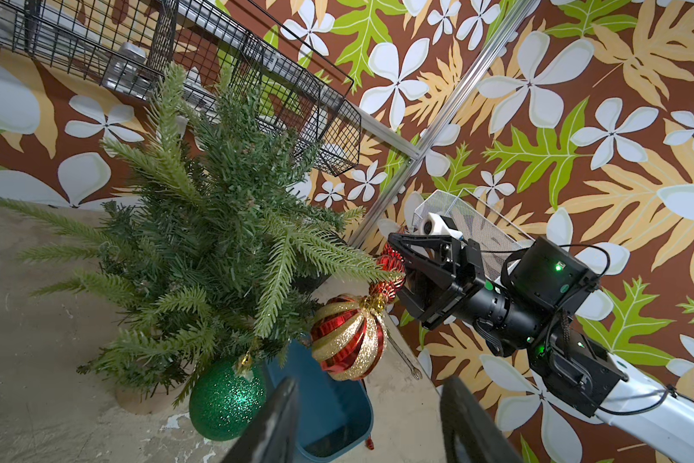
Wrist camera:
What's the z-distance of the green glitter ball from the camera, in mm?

219 mm.

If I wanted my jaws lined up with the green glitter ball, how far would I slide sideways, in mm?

109 mm to the left.

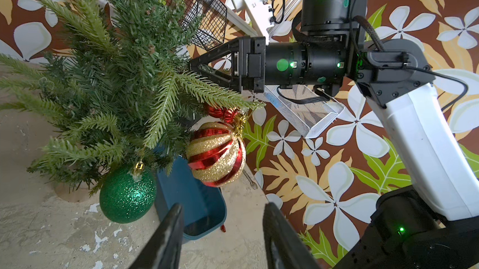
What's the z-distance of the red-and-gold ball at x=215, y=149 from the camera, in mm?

229 mm.

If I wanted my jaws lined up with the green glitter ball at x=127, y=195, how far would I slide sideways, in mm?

98 mm to the left.

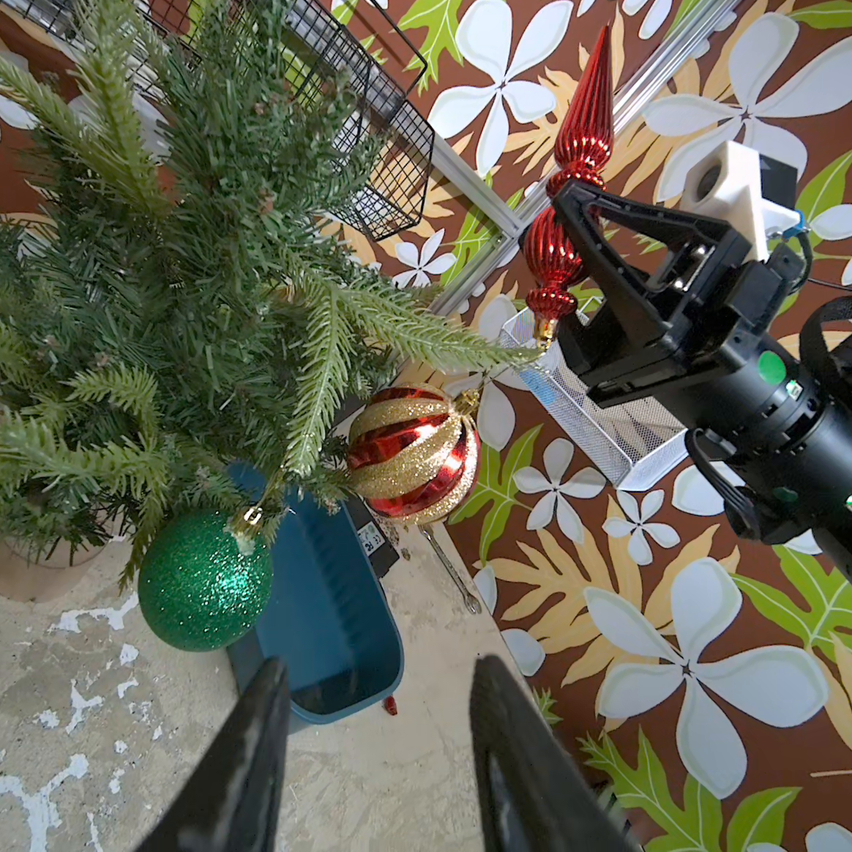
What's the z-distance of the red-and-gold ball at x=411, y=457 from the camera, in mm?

247 mm.

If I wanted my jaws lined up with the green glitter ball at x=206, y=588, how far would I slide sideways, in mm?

71 mm to the left.

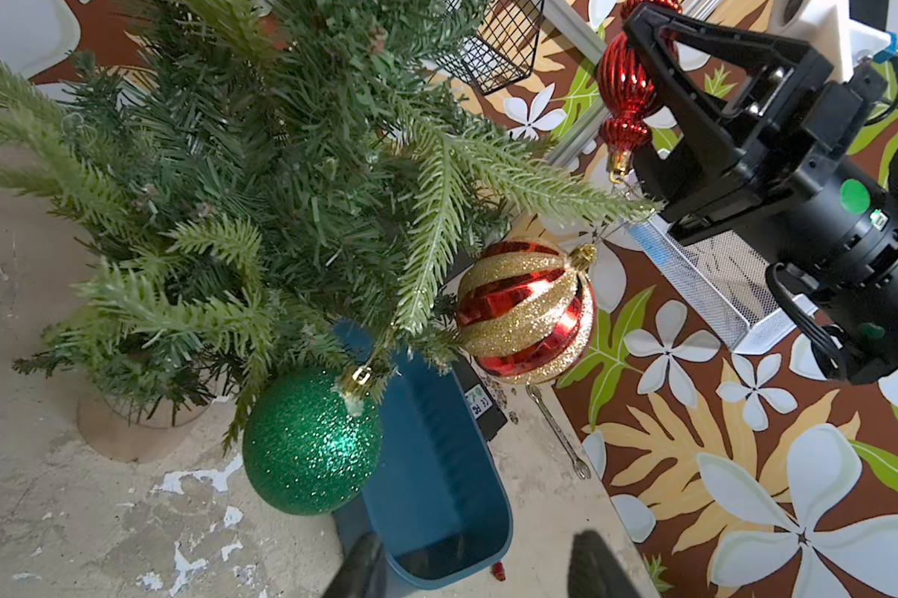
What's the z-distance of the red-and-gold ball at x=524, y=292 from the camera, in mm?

241 mm.

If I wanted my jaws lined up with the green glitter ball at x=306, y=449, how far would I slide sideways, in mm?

67 mm to the left.

